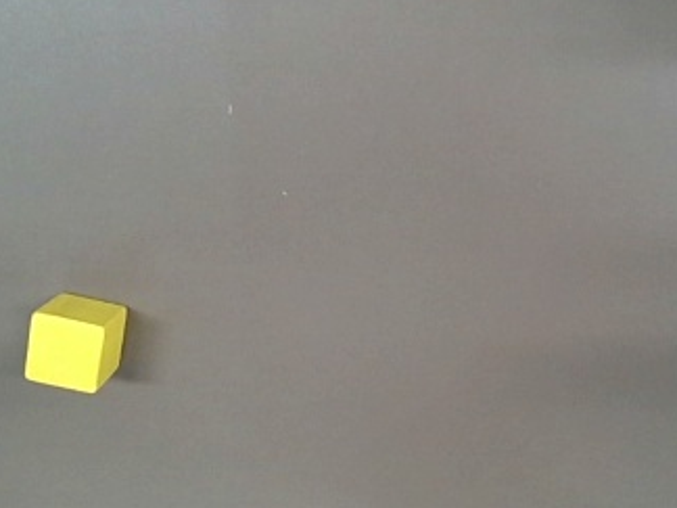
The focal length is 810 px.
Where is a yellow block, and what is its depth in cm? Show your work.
Location: (76, 348)
Opposite edges: (31, 334), (121, 352)
Apparent span = √((121 − 31)² + (352 − 334)²) = 92 px
Real span ≈ 6.1 cm
Depth = focal length × real span ÷ apparent span = 810 × 6.1 ÷ 92 = 53.7 cm
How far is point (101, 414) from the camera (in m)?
0.60
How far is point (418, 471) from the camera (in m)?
0.61
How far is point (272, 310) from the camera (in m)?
0.58
